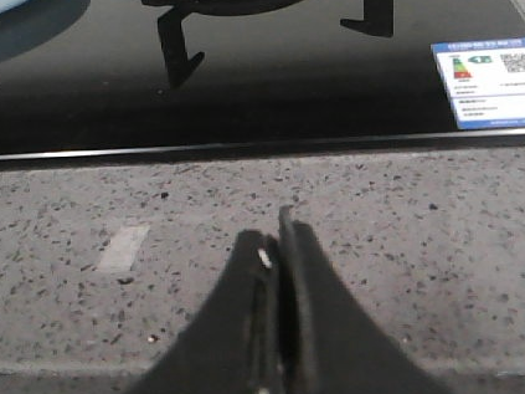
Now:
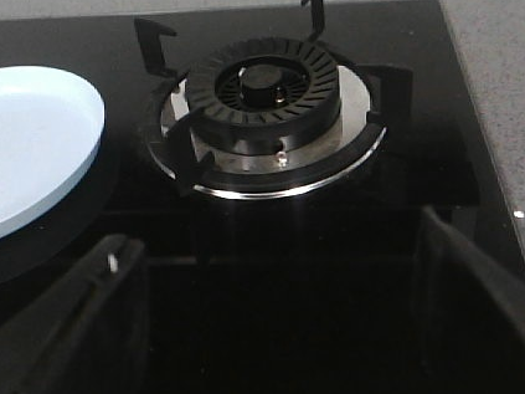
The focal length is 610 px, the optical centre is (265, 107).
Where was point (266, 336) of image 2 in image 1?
[232, 73]
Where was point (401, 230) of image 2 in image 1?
[382, 1]
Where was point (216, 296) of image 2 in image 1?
[181, 53]
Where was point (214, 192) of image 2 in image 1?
out of view
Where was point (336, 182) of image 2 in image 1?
out of view
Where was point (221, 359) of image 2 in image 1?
[182, 91]
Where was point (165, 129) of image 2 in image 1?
out of view
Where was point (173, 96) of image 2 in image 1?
out of view
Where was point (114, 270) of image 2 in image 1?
on the gripper
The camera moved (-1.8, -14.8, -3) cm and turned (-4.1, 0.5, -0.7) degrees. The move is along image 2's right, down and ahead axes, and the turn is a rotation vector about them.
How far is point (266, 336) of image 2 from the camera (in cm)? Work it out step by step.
In image 1: (232, 73)
Lens distortion: small
Without the rotation = (232, 73) rotated by (4.1, -0.5, 0.7) degrees = (227, 28)
Parallax in y = 28 − 336 = -308 px
Pixels from centre = 28 − 107 = -79 px
Depth = (focal length × move down − pixels from centre × move ahead) / parallax = (610 × (-14.8) − (-79) × (-3)) / (-308) = (-9028 − 237) / (-308) = -9265 / (-308) = 30.1 cm
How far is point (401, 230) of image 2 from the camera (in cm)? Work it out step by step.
In image 1: (382, 1)
Lens distortion: small
Without the rotation = (382, 1) rotated by (4.1, -0.5, 0.7) degrees = (380, -43)
Parallax in y = -43 − 230 = -273 px
Pixels from centre = -43 − 107 = -150 px
Depth = (focal length × move down − pixels from centre × move ahead) / parallax = (610 × (-14.8) − (-150) × (-3)) / (-273) = (-9028 − 450) / (-273) = -9478 / (-273) = 34.7 cm
